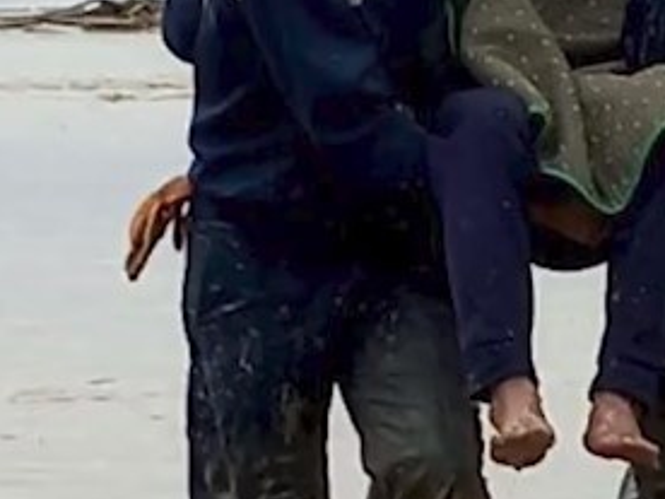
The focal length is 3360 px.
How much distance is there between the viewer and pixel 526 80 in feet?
16.1

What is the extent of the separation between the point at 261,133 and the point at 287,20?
11.6 inches

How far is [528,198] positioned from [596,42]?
16.0 inches

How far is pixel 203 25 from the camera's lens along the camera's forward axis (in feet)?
16.7

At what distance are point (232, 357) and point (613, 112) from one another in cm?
75

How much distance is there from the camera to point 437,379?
5.02 m

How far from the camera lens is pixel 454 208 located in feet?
15.6

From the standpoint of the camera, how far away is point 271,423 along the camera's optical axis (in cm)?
524

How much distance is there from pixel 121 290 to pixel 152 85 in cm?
703

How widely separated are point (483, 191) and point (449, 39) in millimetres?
353

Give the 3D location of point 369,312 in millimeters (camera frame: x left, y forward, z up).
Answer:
(-57, 5104, -95)

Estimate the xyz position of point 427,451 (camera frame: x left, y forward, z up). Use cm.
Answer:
(-14, 496, -30)

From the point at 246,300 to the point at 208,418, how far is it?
0.34 meters

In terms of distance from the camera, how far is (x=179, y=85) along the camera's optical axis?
17.9m

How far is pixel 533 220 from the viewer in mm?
4911

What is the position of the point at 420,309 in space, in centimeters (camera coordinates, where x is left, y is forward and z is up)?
(-13, 508, -9)

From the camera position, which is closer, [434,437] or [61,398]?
[434,437]

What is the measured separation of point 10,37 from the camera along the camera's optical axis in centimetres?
2130

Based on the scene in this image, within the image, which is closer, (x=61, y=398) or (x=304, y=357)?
(x=304, y=357)

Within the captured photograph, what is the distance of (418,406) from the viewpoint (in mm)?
5002
